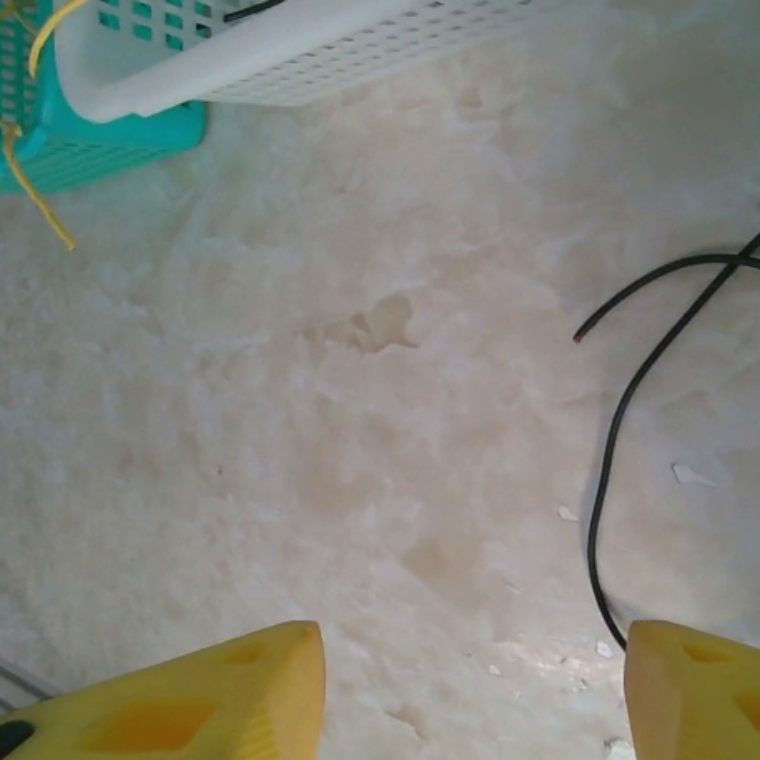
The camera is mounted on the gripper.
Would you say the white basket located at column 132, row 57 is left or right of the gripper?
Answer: Left
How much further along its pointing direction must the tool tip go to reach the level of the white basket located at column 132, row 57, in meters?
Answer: 0.266 m
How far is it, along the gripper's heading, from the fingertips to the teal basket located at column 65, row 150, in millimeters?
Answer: 305 mm
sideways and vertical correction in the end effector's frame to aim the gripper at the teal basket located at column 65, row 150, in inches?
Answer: Left: 8.6 in, then up: 1.8 in
